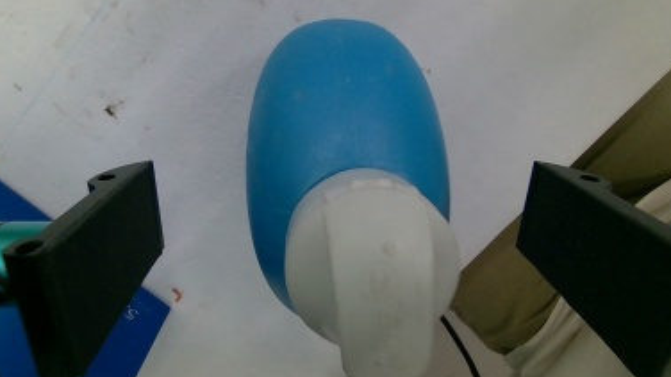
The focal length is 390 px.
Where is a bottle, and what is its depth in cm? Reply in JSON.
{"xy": [356, 243], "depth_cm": 6.5}
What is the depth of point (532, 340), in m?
0.411
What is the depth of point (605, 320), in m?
0.076
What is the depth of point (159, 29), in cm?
23.6
